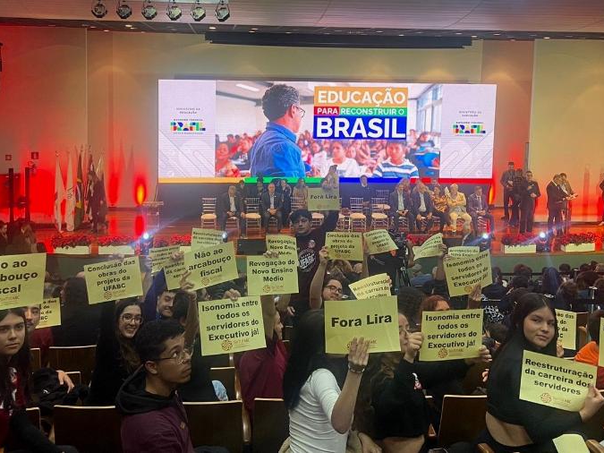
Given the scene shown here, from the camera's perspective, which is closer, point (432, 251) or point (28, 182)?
point (432, 251)

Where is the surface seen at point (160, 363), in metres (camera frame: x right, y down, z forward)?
(-0.53, 0.51, 3.18)

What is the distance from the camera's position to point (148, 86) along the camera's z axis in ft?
59.5

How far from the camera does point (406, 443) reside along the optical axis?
3.63 m

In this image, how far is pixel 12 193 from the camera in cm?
1564

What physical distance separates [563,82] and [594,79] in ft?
2.38

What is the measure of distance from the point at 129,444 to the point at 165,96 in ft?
50.9

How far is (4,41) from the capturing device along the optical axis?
16.8 metres

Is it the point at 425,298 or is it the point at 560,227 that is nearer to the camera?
the point at 425,298

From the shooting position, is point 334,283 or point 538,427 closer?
point 538,427

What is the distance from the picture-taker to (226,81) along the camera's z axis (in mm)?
18067

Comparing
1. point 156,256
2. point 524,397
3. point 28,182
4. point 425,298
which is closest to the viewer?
point 524,397

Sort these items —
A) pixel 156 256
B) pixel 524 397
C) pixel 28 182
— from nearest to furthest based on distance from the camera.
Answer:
pixel 524 397 → pixel 156 256 → pixel 28 182

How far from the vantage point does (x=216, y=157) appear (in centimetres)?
1808

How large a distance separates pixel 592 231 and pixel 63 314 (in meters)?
13.4

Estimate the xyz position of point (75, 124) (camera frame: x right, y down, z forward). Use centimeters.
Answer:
(-462, -207, 1718)

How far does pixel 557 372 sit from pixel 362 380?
32.8 inches

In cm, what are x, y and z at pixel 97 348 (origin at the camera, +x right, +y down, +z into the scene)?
(-114, 68, 469)

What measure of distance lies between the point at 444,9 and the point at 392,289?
14.1ft

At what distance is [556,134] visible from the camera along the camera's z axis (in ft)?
61.4

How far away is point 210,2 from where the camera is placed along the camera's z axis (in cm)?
1135

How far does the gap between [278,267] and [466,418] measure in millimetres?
1572

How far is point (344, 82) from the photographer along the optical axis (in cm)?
1844
